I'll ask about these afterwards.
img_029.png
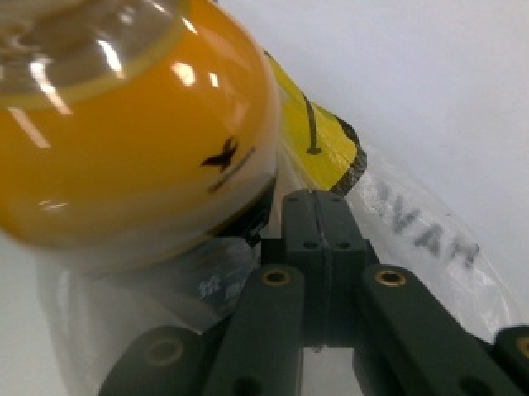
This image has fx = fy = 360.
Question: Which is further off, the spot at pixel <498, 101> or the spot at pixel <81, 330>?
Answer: the spot at pixel <498, 101>

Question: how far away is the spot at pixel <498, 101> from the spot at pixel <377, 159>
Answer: 0.088 m

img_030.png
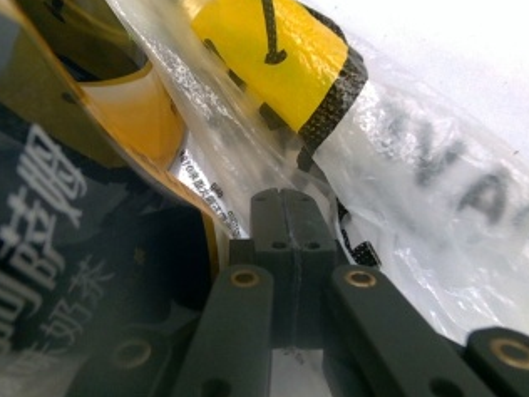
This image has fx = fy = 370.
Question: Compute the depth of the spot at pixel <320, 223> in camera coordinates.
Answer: 0.092 m

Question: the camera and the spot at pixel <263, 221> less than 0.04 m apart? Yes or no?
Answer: no

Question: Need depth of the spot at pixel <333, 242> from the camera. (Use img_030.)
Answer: 0.084 m

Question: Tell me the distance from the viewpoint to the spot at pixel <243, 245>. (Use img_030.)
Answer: 0.088 m

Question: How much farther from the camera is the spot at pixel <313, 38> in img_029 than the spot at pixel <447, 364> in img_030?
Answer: 0.213 m

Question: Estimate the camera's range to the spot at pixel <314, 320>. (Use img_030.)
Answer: 0.081 m

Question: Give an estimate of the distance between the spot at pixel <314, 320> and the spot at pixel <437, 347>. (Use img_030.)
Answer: 0.031 m

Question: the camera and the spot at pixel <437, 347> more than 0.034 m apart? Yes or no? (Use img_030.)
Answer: yes

